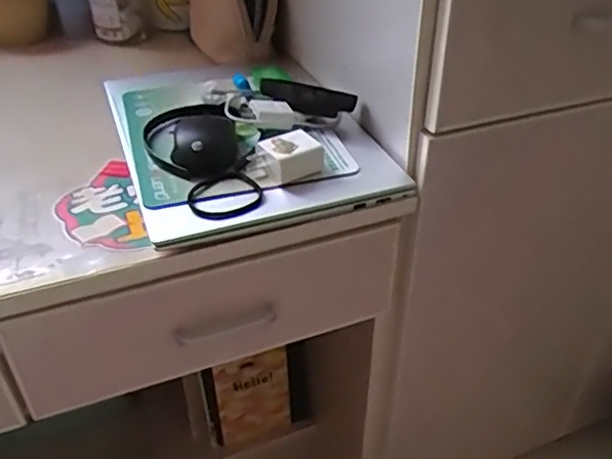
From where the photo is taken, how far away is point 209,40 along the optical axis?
89.2 centimetres

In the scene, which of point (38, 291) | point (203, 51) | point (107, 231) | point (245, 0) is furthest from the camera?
point (203, 51)

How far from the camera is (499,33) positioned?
20.09 inches

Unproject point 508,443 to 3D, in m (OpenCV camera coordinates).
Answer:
(0.354, 0.372, 1.029)

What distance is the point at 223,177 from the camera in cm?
57.4

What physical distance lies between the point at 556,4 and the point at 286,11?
0.371 metres

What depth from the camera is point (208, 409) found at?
1011mm

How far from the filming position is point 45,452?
1084mm

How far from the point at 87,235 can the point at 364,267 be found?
0.895 feet

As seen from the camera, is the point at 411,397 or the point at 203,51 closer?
the point at 411,397

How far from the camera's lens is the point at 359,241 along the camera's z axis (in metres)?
0.603

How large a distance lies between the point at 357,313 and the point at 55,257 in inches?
12.38

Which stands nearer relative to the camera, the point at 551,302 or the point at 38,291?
the point at 38,291

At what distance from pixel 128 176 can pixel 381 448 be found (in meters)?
0.505

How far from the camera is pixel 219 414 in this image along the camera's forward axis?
101.9cm

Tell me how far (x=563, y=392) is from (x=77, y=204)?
0.811m

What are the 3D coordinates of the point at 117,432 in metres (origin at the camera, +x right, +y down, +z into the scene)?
(-0.345, 0.372, 1.109)

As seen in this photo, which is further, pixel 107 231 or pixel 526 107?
pixel 526 107

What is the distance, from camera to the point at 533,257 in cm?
76.3

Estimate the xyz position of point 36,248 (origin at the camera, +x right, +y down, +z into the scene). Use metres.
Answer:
(-0.236, 0.017, 0.534)

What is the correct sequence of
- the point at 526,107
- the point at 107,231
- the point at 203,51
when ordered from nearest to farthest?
the point at 107,231, the point at 526,107, the point at 203,51

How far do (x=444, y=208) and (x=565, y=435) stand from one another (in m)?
0.631

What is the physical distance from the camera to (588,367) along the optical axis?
37.62 inches
